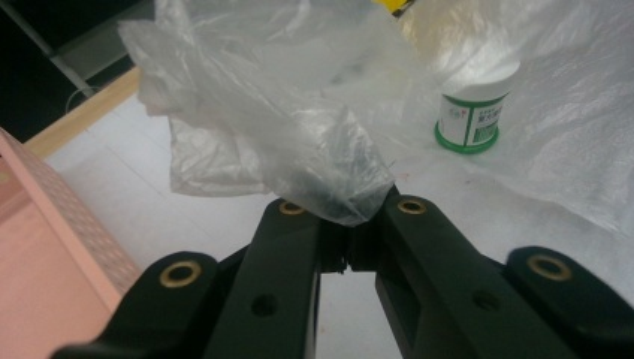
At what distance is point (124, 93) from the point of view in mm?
381

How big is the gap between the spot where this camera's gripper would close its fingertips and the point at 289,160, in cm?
2.4

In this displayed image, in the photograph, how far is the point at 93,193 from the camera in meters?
0.27

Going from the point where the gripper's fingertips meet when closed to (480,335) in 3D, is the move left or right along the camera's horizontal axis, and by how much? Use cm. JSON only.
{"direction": "right", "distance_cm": 1.9}

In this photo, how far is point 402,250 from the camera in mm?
69

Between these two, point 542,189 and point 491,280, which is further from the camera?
point 542,189

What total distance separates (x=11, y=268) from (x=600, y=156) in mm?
396

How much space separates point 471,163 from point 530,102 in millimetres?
68

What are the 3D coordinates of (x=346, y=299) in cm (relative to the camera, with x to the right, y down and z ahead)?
(1.5, 6.3, 17.1)

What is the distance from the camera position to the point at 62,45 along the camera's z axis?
1.26 meters

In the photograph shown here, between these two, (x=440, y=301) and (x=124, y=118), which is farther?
(x=124, y=118)

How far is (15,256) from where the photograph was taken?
0.24 meters

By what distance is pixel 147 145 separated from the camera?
28.8cm

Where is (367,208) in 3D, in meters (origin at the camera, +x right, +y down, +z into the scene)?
(0.013, 0.007, 0.085)

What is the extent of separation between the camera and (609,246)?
0.517 feet

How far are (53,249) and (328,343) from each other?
21.6 cm

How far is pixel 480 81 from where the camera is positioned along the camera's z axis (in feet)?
0.55

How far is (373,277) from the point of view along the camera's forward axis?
0.17 meters

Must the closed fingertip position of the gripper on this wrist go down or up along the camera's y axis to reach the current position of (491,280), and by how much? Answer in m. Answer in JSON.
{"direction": "down", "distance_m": 0.022}

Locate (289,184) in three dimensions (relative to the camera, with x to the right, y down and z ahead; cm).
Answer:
(-0.7, 0.1, 8.6)

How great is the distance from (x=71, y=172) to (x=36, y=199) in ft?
0.56

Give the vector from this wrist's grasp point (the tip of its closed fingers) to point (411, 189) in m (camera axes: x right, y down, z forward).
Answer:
(0.054, 0.010, 0.093)

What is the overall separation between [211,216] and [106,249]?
0.07m

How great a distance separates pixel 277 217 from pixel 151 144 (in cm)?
25.3

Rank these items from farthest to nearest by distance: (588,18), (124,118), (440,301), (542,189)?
(124,118)
(588,18)
(542,189)
(440,301)

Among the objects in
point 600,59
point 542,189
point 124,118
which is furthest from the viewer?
point 124,118

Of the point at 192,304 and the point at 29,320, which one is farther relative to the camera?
the point at 29,320
